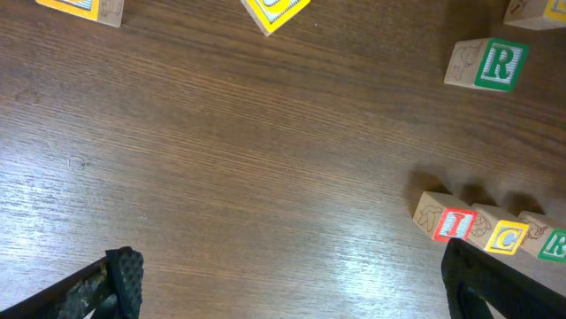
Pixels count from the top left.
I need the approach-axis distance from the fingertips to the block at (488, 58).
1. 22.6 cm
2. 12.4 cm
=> 2. 12.4 cm
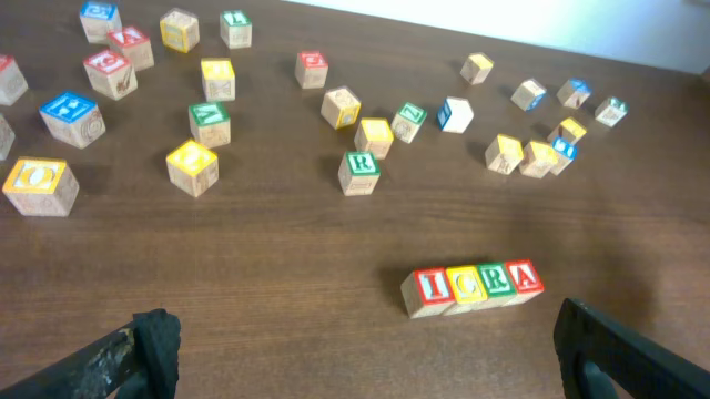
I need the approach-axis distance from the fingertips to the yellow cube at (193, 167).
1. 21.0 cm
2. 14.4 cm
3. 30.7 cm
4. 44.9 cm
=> 1. 21.0 cm
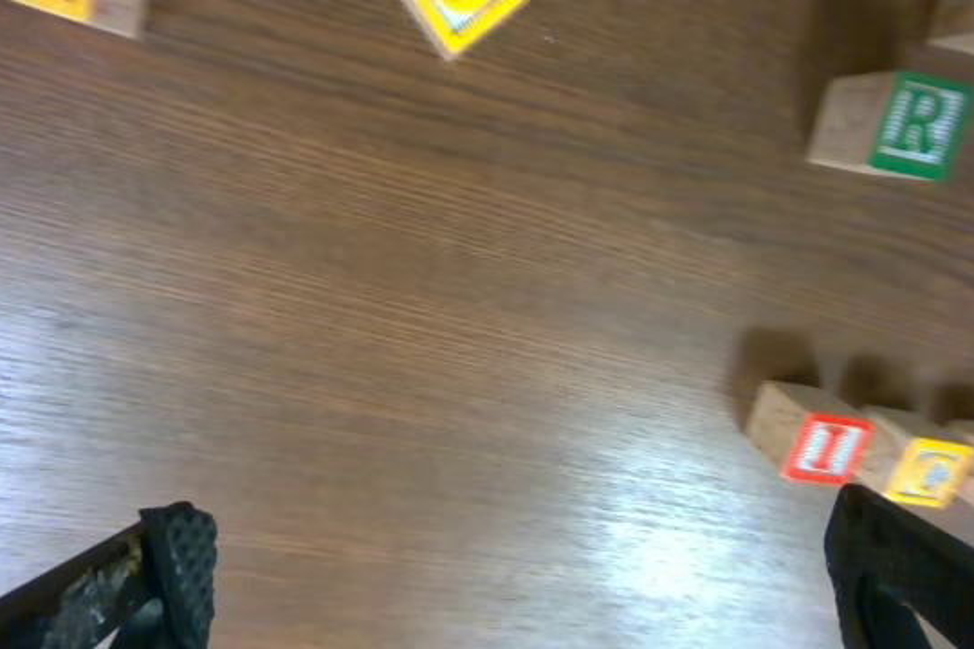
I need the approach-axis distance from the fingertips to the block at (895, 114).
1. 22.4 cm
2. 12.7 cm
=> 2. 12.7 cm
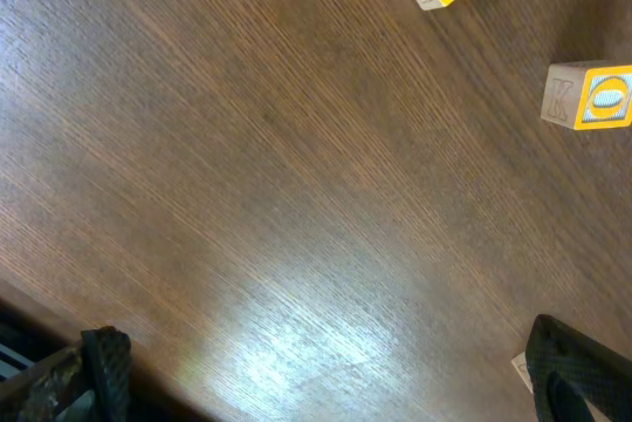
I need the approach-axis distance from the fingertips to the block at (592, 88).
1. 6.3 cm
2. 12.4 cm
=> 2. 12.4 cm
